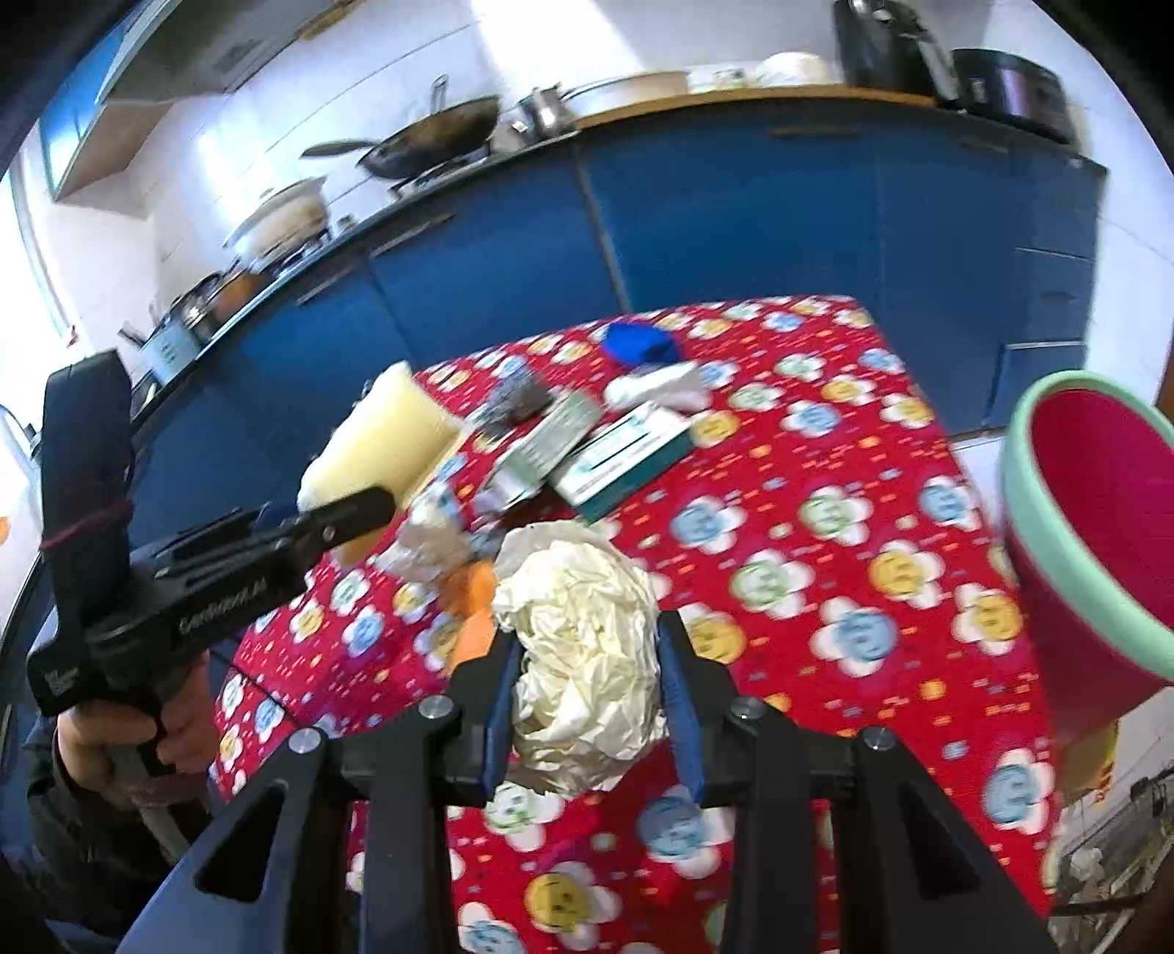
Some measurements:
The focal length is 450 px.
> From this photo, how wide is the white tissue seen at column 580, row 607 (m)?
0.032 metres.
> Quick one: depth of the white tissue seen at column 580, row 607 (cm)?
10.6 centimetres.
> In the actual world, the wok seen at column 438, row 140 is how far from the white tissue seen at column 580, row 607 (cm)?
90.0 centimetres.
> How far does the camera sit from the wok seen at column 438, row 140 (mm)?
590 millimetres.
